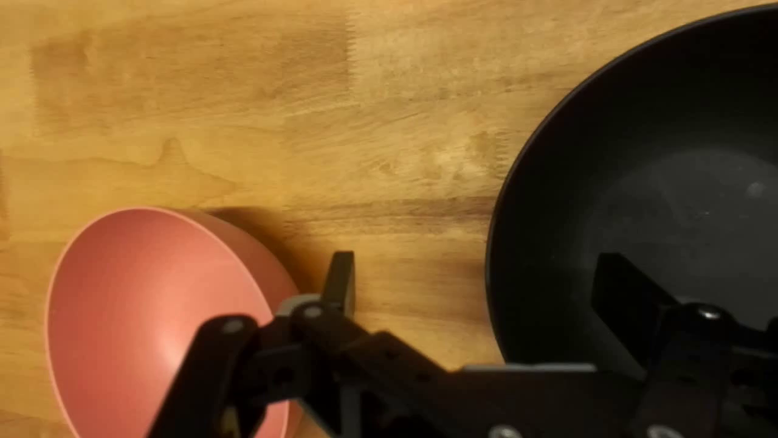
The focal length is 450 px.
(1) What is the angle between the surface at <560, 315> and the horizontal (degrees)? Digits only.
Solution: 49
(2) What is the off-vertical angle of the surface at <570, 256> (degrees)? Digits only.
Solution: 54
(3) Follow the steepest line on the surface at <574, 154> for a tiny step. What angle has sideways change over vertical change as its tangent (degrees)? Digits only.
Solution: 31
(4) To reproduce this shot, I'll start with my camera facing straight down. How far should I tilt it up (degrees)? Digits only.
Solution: 21
